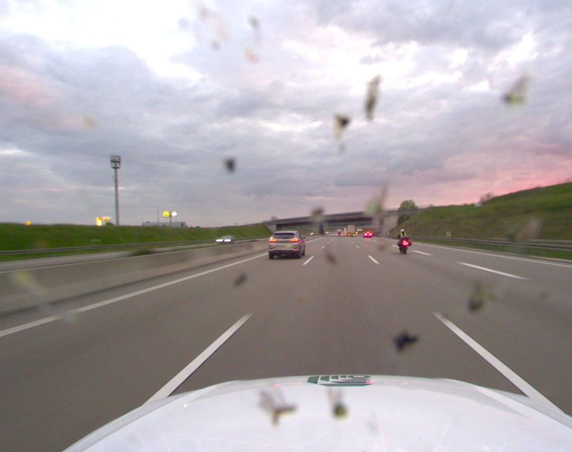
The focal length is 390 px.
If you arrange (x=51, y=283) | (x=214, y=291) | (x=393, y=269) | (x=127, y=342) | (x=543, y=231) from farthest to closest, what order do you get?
(x=543, y=231), (x=393, y=269), (x=214, y=291), (x=51, y=283), (x=127, y=342)

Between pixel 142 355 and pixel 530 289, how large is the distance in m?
9.68

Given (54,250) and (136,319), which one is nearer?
(136,319)

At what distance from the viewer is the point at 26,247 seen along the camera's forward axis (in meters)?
40.0

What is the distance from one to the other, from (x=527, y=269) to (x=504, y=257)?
718 cm

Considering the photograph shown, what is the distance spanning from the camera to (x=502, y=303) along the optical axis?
771 cm

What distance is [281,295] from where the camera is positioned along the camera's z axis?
9.90 m

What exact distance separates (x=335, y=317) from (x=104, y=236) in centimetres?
5393

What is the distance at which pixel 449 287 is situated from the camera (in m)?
10.2

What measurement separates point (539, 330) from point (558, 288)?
5.11m

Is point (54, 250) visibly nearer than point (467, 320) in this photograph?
No

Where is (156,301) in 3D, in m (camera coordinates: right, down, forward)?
(-2.99, 1.78, 9.68)

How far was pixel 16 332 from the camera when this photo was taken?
22.9 feet

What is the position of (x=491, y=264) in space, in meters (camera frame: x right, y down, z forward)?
(9.35, 1.72, 16.40)

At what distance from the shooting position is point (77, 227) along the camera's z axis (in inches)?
2090

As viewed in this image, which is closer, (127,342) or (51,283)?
(127,342)

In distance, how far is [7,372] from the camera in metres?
4.94

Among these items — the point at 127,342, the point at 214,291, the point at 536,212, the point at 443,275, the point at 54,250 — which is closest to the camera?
the point at 127,342

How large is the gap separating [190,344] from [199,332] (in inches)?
27.6

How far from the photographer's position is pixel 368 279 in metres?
12.6

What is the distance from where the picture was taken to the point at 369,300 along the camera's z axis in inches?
345

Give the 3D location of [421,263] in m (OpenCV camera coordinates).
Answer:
(6.62, 1.79, 18.00)

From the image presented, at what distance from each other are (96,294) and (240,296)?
395 centimetres
